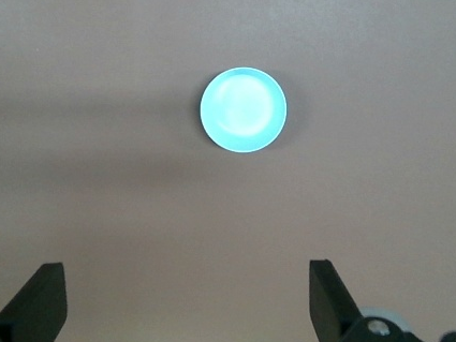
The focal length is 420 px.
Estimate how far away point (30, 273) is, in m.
0.681
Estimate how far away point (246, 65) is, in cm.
61.4
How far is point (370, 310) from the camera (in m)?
0.668
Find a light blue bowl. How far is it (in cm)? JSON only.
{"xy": [241, 102], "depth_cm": 61.7}
